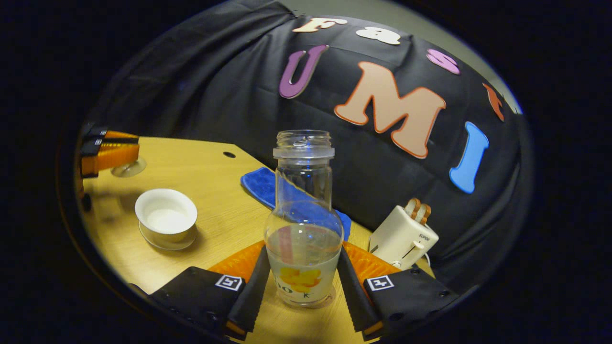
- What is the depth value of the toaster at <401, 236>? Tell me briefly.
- From where the picture was taken, the toaster at <401, 236> is about 0.266 meters away.
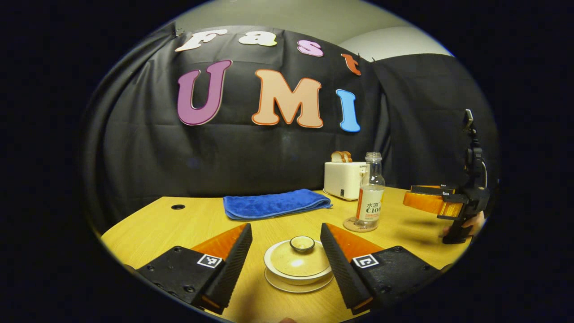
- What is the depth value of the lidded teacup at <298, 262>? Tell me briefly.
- From where the picture was taken, the lidded teacup at <298, 262> is about 0.112 meters away.
